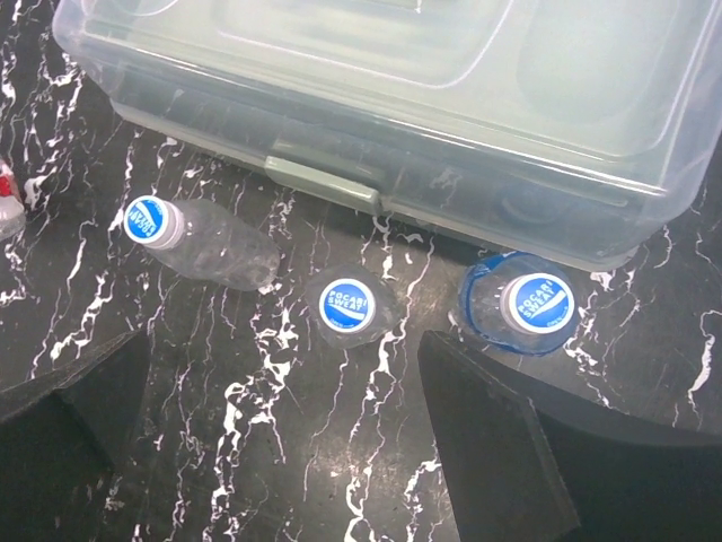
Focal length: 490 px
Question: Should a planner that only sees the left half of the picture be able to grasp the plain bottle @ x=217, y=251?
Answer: yes

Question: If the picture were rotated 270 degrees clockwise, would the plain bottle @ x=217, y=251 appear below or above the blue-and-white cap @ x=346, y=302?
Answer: below

